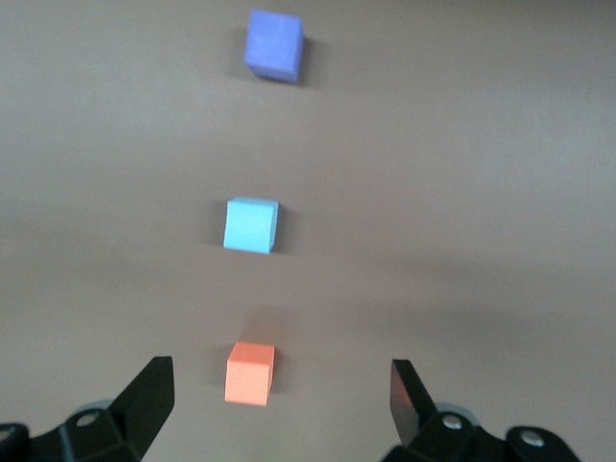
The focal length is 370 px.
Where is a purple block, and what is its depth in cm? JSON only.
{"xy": [272, 45], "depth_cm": 43.5}
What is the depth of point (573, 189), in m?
0.51
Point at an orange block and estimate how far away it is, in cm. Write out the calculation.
Position in the image: (249, 373)
Endpoints: (246, 403), (252, 343)
Size in the image = sqrt((252 - 246)^2 + (403 - 343)^2) = 60 px
Physical size ≈ 8.4 cm
Distance = focal length * physical size / size in the image = 370 * 8.4 / 60 = 51.8 cm
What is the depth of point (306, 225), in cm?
53.2
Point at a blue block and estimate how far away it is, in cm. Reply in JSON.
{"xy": [251, 224], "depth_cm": 46.4}
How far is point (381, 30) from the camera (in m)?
0.48
